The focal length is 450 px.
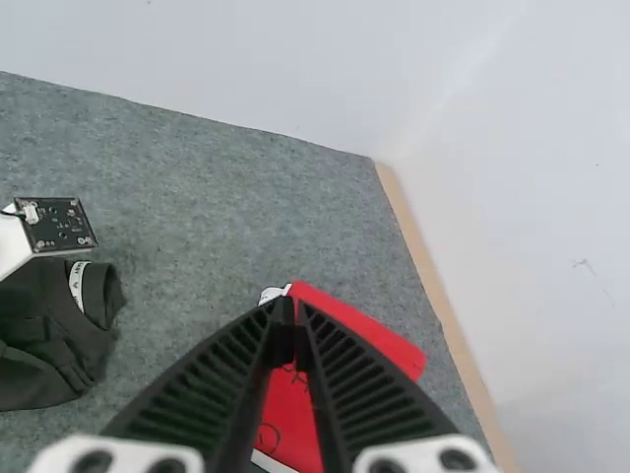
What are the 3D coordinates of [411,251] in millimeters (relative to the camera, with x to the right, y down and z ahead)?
(144, 27, 642)

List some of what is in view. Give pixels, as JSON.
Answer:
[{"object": "red shirt", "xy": [372, 340]}]

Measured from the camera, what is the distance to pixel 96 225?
0.432 m

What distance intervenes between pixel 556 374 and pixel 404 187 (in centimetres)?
33.7

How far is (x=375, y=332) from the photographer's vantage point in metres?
0.440

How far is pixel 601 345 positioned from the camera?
1.542ft

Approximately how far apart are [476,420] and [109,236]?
44.0 cm

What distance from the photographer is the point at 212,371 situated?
9.9 centimetres

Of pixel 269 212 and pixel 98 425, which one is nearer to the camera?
pixel 98 425

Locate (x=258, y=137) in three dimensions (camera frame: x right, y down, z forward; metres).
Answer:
(-0.074, -0.133, 0.624)

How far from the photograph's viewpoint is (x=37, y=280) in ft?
1.204

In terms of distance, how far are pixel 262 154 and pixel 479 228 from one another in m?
0.310

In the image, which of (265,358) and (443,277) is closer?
(265,358)

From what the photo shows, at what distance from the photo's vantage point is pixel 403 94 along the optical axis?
62.8cm

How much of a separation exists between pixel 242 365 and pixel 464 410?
477 millimetres

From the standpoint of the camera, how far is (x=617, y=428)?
1.489 ft

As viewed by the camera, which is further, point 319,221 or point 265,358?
point 319,221

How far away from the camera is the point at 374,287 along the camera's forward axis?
0.558m
